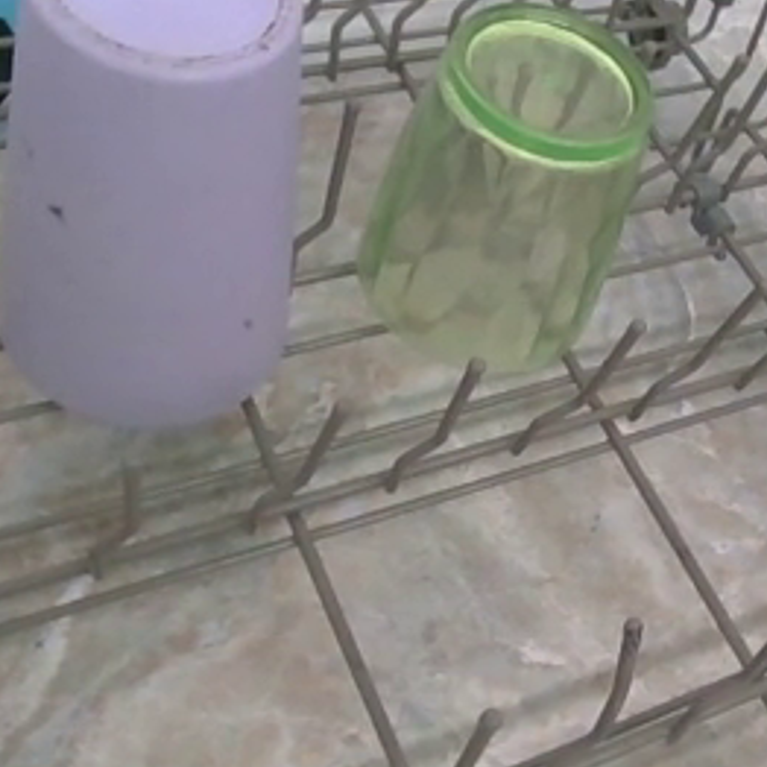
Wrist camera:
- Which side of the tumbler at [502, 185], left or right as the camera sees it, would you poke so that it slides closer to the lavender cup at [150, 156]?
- right
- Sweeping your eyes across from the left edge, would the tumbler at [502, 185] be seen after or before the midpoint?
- after
